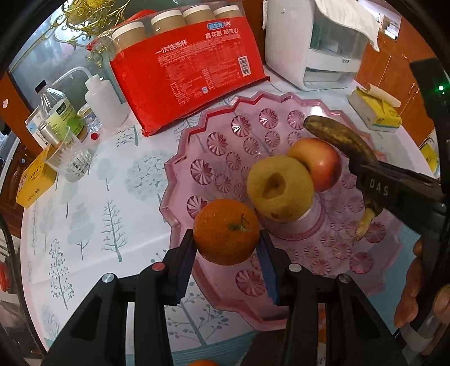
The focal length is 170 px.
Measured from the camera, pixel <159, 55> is one hundred eighty-two millimetres away.
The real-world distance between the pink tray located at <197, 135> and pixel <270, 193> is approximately one hundred one millimetres.
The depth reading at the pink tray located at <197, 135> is one hundred eighty-five millimetres.
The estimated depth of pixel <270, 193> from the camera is one hundred fifty-six millimetres.
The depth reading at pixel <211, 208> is one hundred four millimetres.
